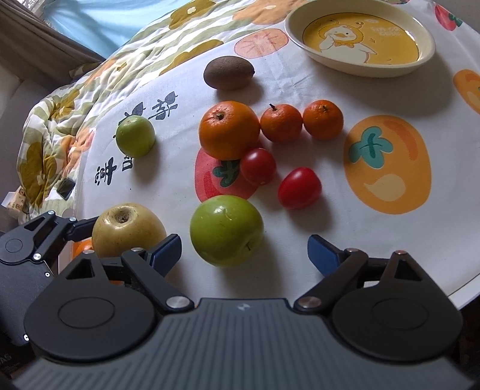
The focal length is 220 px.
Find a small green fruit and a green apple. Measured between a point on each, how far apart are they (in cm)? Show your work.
Small green fruit: pixel (135, 136), depth: about 24.3 cm
Green apple: pixel (226, 229), depth: about 14.4 cm
Gap in the image plane: about 14.7 cm
Depth gap = 24.3 - 14.4 = 9.9 cm
Straight-line distance = sqrt(gap in the image plane^2 + depth gap^2) = sqrt(14.7^2 + 9.9^2) = 17.7 cm
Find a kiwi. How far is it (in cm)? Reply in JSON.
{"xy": [229, 72], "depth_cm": 23.4}
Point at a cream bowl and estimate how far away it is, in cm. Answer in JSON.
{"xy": [360, 39], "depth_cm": 21.7}
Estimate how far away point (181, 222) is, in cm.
21.3
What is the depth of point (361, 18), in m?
0.231
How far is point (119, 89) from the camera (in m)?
0.785
